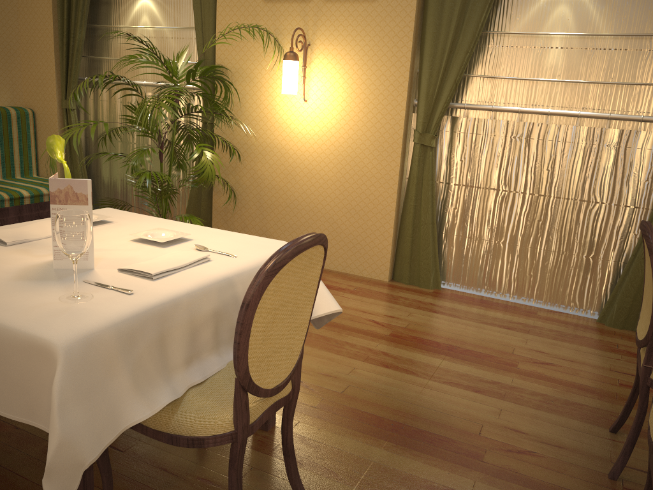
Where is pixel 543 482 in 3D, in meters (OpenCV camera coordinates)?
(0.80, 0.87, 2.08)

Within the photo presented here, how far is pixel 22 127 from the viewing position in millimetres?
5505

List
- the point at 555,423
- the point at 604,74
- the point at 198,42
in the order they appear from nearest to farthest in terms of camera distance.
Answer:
the point at 555,423, the point at 604,74, the point at 198,42

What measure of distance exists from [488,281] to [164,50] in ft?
11.3

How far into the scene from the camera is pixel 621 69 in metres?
3.57

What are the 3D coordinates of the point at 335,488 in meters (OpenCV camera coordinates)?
(0.03, 0.85, 1.97)

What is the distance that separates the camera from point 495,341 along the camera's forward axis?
3.32 m

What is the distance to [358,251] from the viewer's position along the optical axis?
436cm

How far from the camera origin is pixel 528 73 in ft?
12.5

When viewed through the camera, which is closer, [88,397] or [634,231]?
[88,397]

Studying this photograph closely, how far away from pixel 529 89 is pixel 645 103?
0.71m

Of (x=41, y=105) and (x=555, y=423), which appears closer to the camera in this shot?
(x=555, y=423)

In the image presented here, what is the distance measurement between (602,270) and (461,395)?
5.70 ft

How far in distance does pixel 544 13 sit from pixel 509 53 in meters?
0.32

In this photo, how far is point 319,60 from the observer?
4.20 meters

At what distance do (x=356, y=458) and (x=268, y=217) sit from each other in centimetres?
279

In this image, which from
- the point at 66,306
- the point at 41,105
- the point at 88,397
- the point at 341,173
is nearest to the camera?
the point at 88,397

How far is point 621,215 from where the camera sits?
3.68 metres

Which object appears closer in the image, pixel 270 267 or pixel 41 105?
pixel 270 267

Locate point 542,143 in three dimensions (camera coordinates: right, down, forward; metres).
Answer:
(1.45, -0.68, 3.80)

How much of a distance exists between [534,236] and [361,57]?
1757 millimetres

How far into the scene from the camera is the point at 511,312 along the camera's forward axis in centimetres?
383

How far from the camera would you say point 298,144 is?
4410mm
